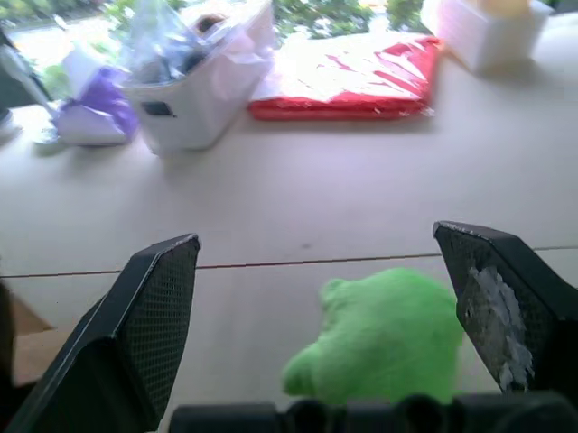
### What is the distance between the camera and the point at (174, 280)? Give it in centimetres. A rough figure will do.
8 centimetres

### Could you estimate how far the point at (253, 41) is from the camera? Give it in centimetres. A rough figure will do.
48 centimetres

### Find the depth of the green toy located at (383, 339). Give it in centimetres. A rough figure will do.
17 centimetres

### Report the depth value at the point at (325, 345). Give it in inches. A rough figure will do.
7 inches

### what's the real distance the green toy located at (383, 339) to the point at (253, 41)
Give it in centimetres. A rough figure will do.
44 centimetres

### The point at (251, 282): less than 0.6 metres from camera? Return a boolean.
True

